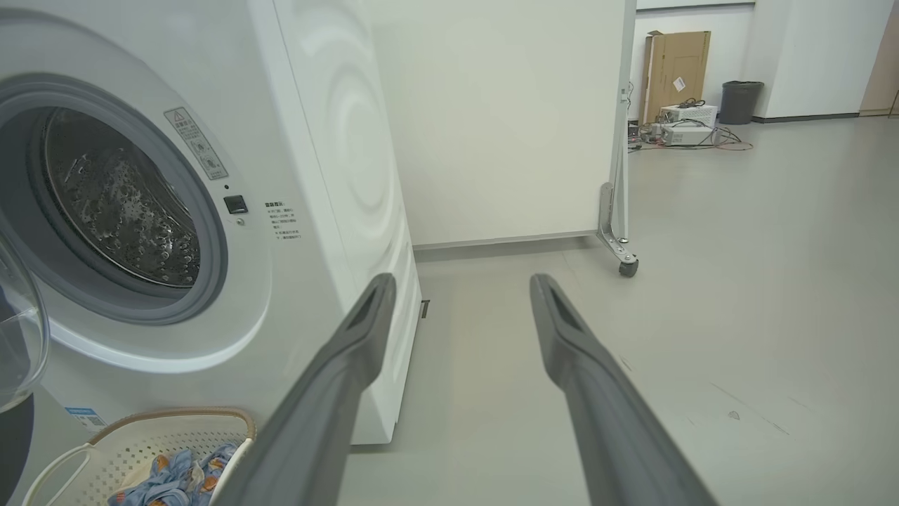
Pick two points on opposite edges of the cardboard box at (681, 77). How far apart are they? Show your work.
True size: about 47.0 cm
Endpoints: (643, 74), (703, 80)
Size in the image = sqrt((703 - 643)^2 + (80 - 74)^2) = 60 px
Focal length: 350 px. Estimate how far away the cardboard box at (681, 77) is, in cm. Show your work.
Depth = focal length * true size / size in the image = 350 * 47.0 / 60 = 274.2 cm
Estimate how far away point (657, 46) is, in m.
2.484
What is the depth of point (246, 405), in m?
0.528
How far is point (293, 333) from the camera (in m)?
0.452
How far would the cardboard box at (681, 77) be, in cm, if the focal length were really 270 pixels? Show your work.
Depth = focal length * true size / size in the image = 270 * 47.0 / 60 = 211.5 cm
